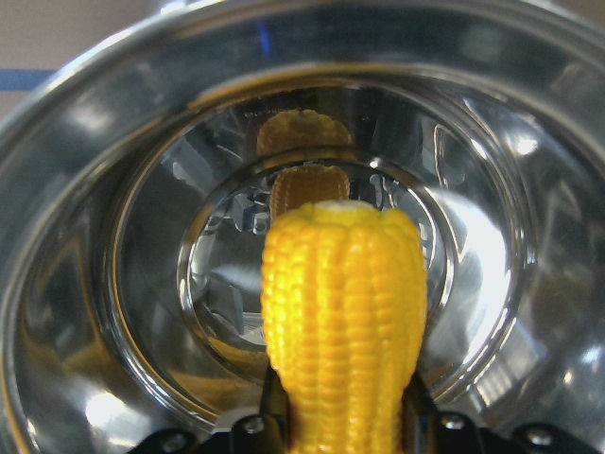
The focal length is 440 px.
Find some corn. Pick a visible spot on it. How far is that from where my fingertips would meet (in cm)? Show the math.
Where the fingertips would meet: pixel (338, 385), depth ≈ 16.0 cm
Corn: pixel (343, 300), depth ≈ 12.4 cm
Ahead = object depth - fingertip depth = 12.4 - 16.0 = -3.6 cm
Right of the fingertips ≈ -0.1 cm
Down from the fingertips ≈ -3.7 cm
Total distance = √(ahead² + right² + down²) = √((-3.6)² + (-0.1)² + (-3.7)²) = 5.2 cm
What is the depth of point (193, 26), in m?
0.091
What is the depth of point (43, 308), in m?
0.170
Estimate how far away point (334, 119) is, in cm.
21.7
